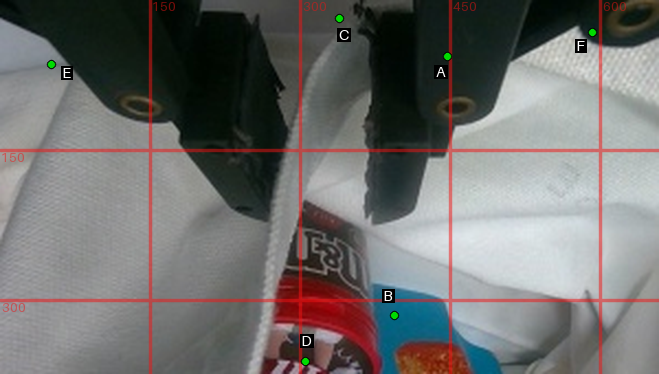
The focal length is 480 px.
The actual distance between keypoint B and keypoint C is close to 14 centimeters.
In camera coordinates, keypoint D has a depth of 14 centimeters.
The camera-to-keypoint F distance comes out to 6 centimeters.
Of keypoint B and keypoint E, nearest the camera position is keypoint E.
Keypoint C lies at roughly 16 centimeters from the camera.
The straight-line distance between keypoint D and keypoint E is 13 centimeters.
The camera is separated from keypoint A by 6 centimeters.
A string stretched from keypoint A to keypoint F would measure 2 centimeters.
